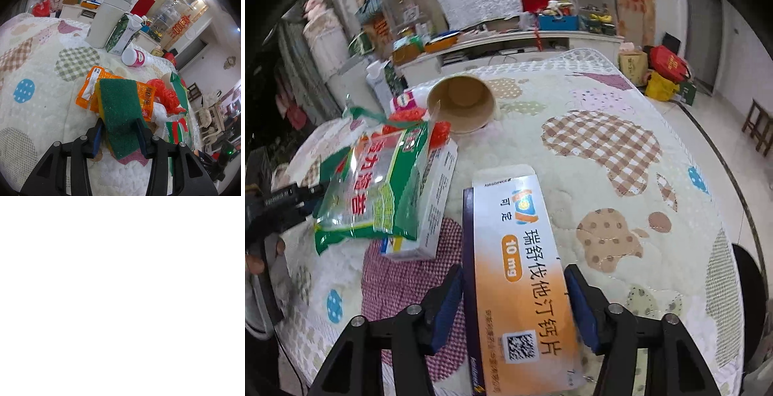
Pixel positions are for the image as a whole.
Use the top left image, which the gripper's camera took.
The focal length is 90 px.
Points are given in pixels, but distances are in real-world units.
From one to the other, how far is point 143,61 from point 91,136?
0.238m

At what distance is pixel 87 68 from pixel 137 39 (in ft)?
5.478

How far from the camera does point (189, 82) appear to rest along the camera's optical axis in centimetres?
253.7

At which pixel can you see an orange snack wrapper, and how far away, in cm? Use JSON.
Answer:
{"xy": [89, 90], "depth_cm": 13.0}

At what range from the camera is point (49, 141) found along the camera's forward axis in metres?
0.077

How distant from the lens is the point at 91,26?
182 millimetres

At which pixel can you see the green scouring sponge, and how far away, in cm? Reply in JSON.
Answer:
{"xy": [120, 108], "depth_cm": 10.8}

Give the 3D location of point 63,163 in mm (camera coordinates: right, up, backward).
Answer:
(-45, -53, -52)

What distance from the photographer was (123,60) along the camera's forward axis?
242 mm

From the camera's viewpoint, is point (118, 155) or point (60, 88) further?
point (60, 88)

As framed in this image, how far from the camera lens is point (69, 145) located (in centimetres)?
6.8

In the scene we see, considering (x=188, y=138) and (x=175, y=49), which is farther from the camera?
(x=175, y=49)

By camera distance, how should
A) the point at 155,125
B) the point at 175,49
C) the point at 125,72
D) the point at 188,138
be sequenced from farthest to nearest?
the point at 175,49
the point at 125,72
the point at 155,125
the point at 188,138

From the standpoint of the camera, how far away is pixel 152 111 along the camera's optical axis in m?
0.155

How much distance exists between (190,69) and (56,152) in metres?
3.863

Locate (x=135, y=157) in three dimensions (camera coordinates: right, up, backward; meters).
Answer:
(0.026, -0.091, -0.123)

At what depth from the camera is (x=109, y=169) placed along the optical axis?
0.095 m

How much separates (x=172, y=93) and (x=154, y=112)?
72 mm

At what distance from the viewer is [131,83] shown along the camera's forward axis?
0.407 feet
